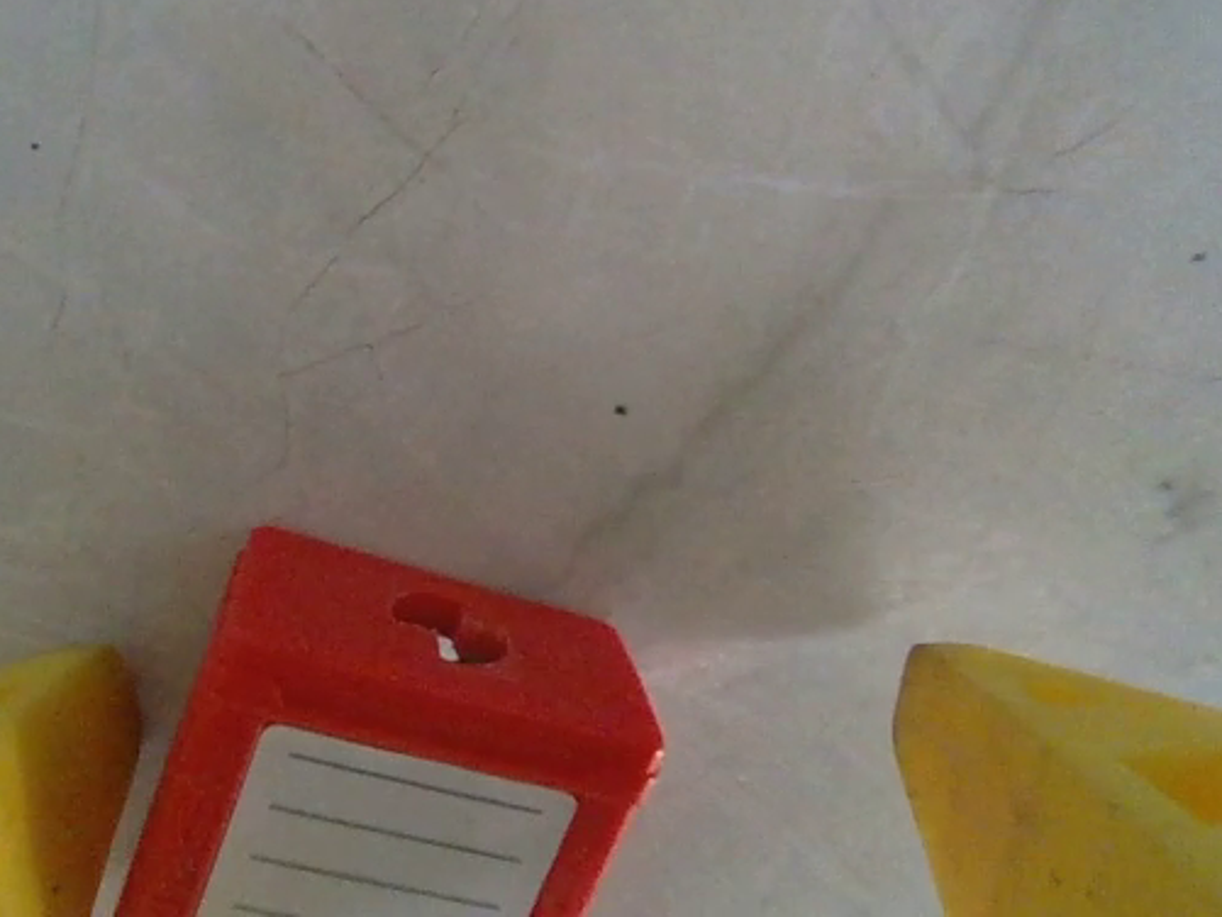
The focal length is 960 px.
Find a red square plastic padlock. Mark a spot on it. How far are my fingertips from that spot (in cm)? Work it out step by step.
Where the fingertips would meet: pixel (514, 697), depth ≈ 9.3 cm
Red square plastic padlock: pixel (408, 740), depth ≈ 7.5 cm
Forward = object depth - fingertip depth = 7.5 - 9.3 = -1.8 cm
Right of the fingertips ≈ -0.8 cm
Down from the fingertips ≈ -0.3 cm
Total distance = sqrt(forward^2 + right^2 + down^2) = sqrt((-1.8)^2 + (-0.8)^2 + (-0.3)^2) = 2.0 cm
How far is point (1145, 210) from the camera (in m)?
0.10
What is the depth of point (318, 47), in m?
0.08
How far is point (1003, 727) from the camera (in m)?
0.07
